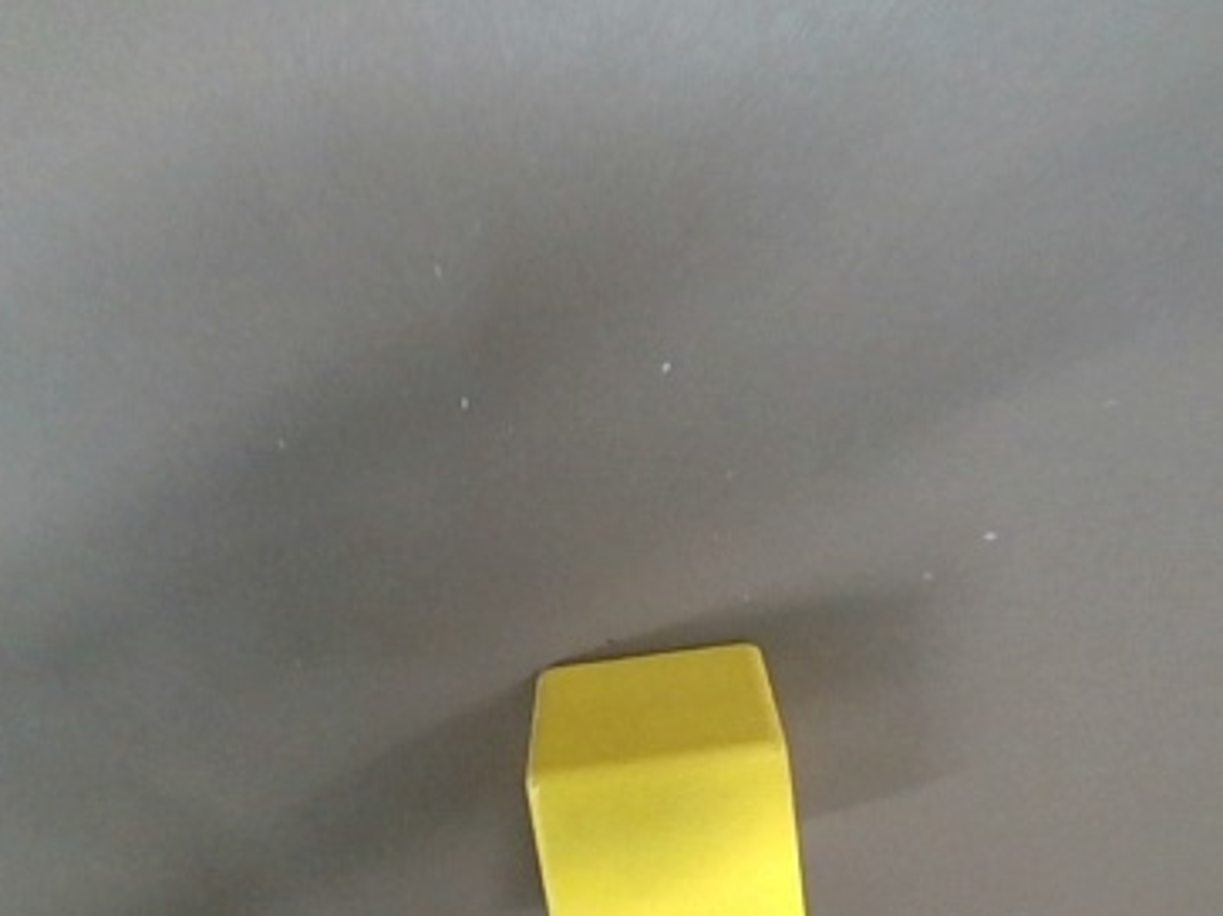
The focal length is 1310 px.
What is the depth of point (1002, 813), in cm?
31.3
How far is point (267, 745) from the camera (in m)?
0.302
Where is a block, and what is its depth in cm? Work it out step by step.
Location: (662, 769)
Edges: (536, 833), (793, 800)
Apparent size = sqrt((793 - 536)**2 + (833 - 800)**2) = 259 px
Physical size ~ 5.1 cm
Depth = focal length * physical size / apparent size = 1310 * 5.1 / 259 = 25.8 cm
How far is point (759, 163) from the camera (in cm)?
26.9
